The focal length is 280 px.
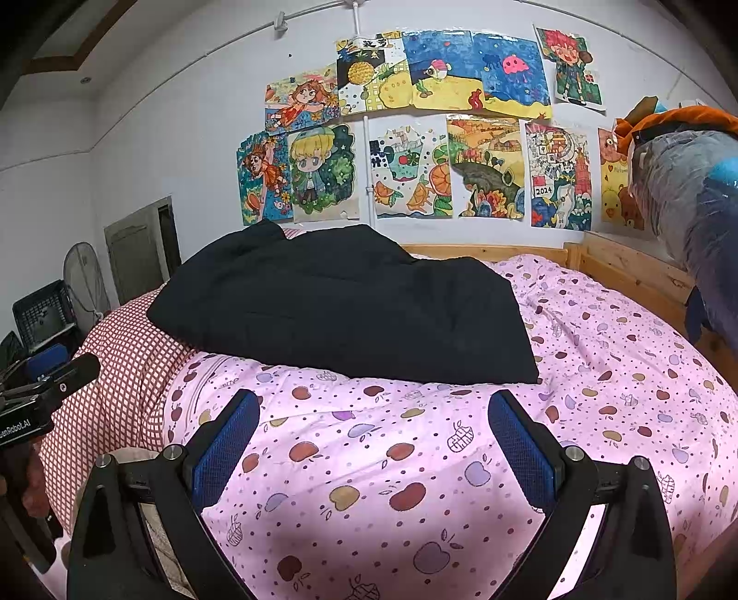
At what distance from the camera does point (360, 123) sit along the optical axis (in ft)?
2.633

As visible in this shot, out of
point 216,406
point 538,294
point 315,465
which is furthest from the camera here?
point 538,294

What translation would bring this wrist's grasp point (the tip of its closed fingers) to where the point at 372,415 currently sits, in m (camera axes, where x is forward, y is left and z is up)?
(0.084, 0.000, -0.045)

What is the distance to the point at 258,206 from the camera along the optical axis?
3.257 feet

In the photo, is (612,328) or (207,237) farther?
(207,237)

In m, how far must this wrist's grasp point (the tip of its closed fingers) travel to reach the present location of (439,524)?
0.085

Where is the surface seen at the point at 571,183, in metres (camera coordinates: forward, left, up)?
(0.716, -0.685, 0.439)

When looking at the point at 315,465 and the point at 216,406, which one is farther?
the point at 216,406

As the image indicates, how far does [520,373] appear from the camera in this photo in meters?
0.270

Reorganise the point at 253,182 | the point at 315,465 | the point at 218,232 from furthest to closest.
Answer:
the point at 218,232 → the point at 253,182 → the point at 315,465

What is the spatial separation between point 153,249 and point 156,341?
46.12 inches

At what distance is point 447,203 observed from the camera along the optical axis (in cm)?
85.6

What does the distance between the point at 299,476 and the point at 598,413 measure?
0.247 metres

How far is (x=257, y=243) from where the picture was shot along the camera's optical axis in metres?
0.457

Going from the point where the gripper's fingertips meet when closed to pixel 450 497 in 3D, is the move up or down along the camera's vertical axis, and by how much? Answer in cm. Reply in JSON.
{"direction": "down", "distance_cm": 6.8}

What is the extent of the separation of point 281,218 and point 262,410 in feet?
2.988

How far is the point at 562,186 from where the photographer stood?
2.400ft

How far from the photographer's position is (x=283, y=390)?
0.849 ft

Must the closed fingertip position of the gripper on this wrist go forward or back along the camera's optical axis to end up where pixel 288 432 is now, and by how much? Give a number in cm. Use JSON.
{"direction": "forward", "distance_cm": 7.6}

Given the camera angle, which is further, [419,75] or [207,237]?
[207,237]

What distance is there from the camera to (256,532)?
0.126m

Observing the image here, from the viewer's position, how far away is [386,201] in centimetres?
89.6

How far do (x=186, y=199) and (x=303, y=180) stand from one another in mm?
637

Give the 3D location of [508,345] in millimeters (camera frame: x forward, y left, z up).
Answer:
(284, -151, -37)

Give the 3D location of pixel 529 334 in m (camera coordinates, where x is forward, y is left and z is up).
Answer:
(0.374, -0.234, -0.035)

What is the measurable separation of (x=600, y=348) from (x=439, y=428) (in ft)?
0.887

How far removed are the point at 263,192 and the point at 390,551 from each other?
1.119m
